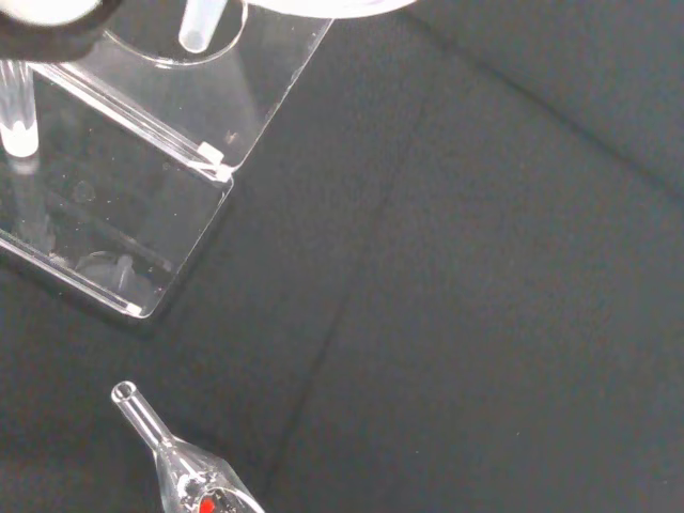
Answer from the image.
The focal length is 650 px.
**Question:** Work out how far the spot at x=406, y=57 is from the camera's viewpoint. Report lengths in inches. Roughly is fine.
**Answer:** around 18 in

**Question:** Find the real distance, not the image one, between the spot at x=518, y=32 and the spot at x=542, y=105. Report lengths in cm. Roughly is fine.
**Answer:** around 6 cm

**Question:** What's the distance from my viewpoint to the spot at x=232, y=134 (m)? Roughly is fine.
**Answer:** around 0.18 m

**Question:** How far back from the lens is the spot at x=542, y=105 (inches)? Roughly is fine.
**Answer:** around 19 in

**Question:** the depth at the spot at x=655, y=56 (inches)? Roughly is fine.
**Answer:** around 22 in

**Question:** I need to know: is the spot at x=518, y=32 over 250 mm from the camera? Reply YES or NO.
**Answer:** YES

